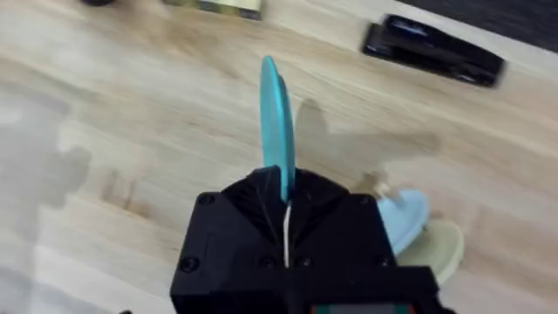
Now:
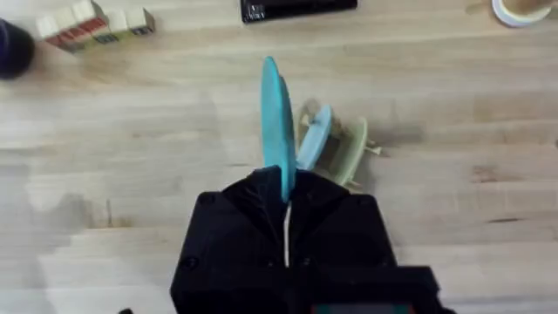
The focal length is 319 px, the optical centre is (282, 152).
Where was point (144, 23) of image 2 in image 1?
[256, 8]
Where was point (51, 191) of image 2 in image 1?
[82, 143]
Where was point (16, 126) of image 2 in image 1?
[74, 59]
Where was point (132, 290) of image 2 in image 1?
[122, 285]
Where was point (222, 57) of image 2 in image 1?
[321, 79]
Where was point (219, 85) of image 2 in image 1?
[304, 108]
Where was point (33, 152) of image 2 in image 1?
[81, 93]
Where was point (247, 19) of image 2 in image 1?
[368, 50]
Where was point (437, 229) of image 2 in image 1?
out of view
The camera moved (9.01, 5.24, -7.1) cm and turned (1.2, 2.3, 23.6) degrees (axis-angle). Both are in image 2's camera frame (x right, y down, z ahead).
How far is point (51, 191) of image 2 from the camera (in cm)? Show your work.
In image 1: (82, 143)
Lens distortion: small
Without the rotation = (82, 143) rotated by (-1.2, -2.3, -23.6) degrees = (79, 235)
Disparity in y = 235 − 191 = 44 px
Pixels from centre = 235 − 152 = 83 px
Depth = (focal length × move down − pixels from centre × move ahead) / disparity = (319 × 5.24 − 83 × (-7.1)) / 44 = (1671.56 − (-589.3)) / 44 = 2260.86 / 44 = 51.4 cm
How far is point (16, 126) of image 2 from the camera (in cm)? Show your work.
In image 1: (74, 59)
Lens distortion: small
Without the rotation = (74, 59) rotated by (-1.2, -2.3, -23.6) degrees = (37, 159)
Disparity in y = 159 − 126 = 33 px
Pixels from centre = 159 − 152 = 7 px
Depth = (focal length × move down − pixels from centre × move ahead) / disparity = (319 × 5.24 − 7 × (-7.1)) / 33 = (1671.56 − (-49.7)) / 33 = 1721.26 / 33 = 52.2 cm
